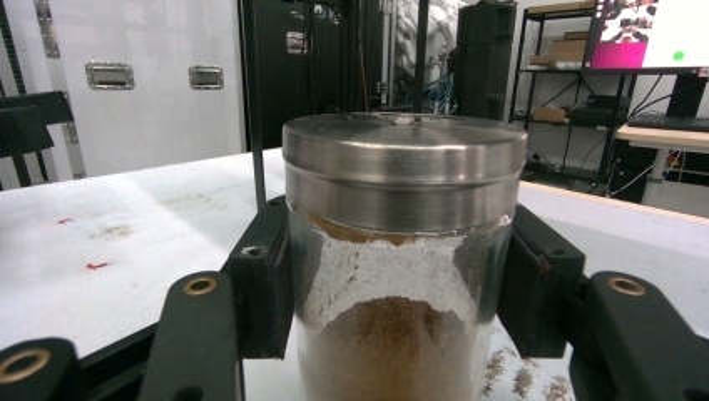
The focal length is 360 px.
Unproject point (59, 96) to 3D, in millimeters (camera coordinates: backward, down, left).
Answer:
(-279, -80, 228)

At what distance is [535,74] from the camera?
2.91m

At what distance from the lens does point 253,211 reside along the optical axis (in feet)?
1.01

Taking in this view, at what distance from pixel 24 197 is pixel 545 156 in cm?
326.5

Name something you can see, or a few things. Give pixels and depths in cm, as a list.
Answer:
- jar [402, 251]: 5.6 cm

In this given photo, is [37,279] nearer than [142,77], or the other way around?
[37,279]

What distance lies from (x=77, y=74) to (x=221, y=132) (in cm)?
59.7

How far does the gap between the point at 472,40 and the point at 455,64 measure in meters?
0.19

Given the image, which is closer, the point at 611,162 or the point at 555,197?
the point at 555,197

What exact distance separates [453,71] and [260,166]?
7.694 feet

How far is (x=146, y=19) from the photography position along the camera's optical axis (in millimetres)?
1476

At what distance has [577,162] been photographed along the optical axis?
280.2cm

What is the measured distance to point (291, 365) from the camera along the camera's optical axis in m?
0.15

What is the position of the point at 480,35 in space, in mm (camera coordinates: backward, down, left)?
(-2152, -972, -752)

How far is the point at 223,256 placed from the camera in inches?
9.11

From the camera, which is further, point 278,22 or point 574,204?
point 278,22

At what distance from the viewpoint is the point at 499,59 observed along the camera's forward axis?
219.3 cm

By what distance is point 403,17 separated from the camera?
250.3 cm
